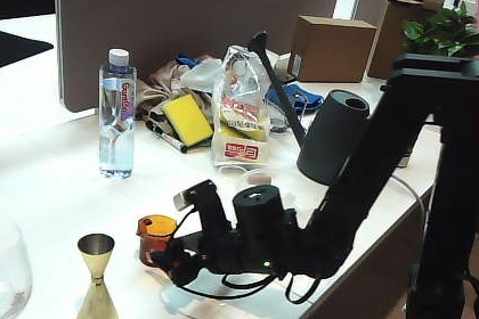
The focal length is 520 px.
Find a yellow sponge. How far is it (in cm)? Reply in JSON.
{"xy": [181, 111], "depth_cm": 112.0}
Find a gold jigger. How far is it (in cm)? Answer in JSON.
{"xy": [98, 313], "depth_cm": 66.4}
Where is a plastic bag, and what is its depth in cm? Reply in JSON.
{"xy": [242, 82], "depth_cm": 113.8}
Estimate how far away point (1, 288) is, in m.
0.485
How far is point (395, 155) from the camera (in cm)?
54.1
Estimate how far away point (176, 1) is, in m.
1.214
